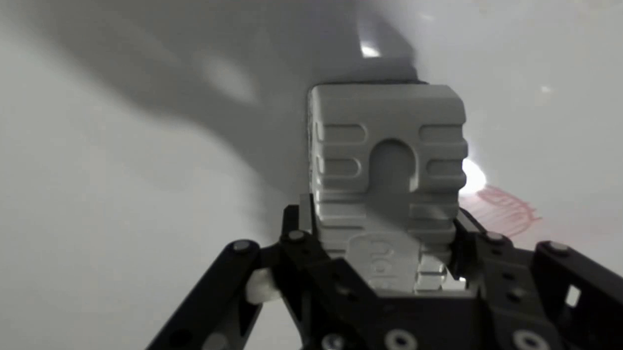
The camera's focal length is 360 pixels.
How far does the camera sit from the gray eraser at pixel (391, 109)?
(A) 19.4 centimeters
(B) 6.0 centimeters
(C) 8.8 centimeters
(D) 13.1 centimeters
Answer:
D
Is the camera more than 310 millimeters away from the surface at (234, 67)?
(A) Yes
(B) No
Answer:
B
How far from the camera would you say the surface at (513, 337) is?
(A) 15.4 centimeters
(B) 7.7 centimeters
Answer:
B
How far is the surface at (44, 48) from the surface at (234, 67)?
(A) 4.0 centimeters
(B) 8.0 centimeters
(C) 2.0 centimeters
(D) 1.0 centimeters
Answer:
B
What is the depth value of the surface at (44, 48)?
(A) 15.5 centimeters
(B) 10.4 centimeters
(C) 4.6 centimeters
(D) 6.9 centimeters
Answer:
A
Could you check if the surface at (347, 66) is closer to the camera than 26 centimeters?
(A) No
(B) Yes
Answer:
B
